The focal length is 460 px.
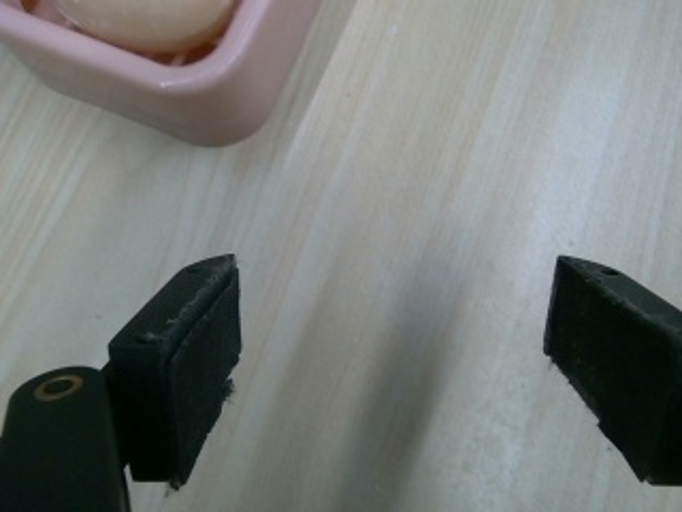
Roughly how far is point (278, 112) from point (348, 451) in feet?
0.35

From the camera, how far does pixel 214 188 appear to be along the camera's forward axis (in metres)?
0.15

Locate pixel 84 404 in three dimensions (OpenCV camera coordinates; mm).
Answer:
(-34, 20, 62)

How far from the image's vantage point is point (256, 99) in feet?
0.45

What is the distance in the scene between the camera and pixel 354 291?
5.59 inches

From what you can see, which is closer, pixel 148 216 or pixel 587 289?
pixel 587 289

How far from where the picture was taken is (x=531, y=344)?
0.14 meters

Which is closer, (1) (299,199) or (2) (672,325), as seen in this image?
(2) (672,325)

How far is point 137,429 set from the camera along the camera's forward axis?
0.07 meters

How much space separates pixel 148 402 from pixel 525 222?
12.0 cm

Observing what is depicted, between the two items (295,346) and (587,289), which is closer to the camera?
(587,289)

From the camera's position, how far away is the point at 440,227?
0.14 meters

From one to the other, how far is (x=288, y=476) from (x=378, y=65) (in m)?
0.13

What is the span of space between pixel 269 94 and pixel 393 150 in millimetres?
42

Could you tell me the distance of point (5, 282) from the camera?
5.63 inches

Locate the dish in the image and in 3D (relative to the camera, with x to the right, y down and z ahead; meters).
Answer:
(212, 101), at (-0.034, -0.041, 0.124)

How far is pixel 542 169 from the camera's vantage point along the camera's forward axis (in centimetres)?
14.7

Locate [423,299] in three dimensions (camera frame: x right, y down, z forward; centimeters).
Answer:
(2.5, 1.3, 14.2)
